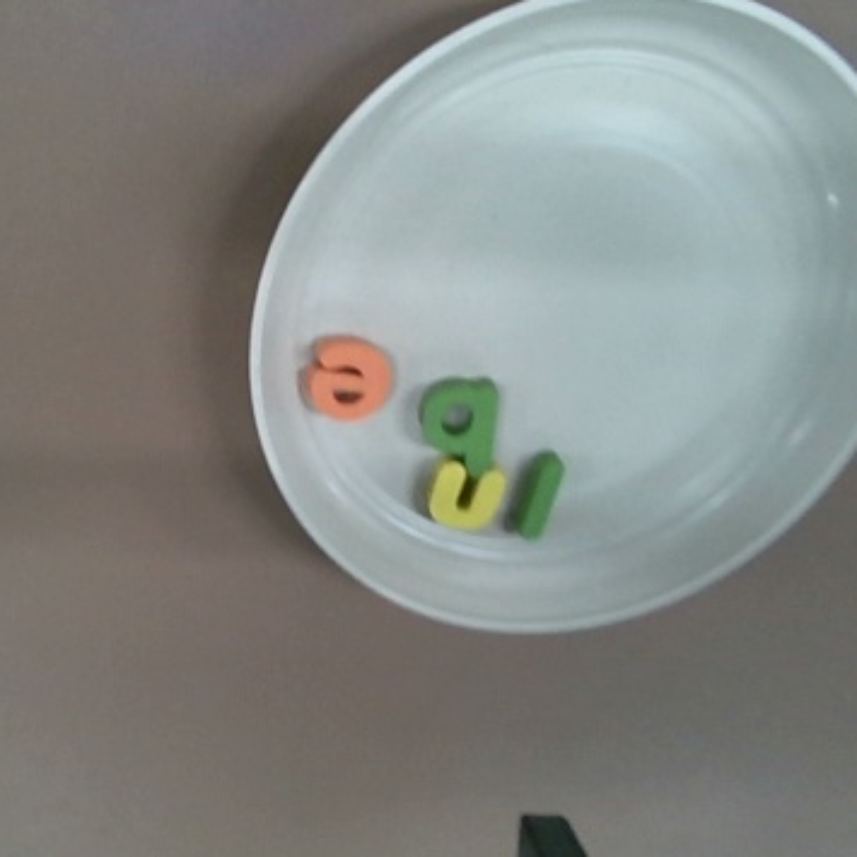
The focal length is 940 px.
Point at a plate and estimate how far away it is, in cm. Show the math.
Location: (626, 206)
Endpoints: (333, 558), (837, 54)
Span in the image = √((837 − 333)² + (558 − 54)²) = 713 px
Physical span ≈ 19.6 cm
Depth = focal length × physical span ÷ span in the image = 940 × 19.6 ÷ 713 = 25.8 cm
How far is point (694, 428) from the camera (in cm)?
31.5
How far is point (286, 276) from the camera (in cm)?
25.9
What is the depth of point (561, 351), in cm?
29.8
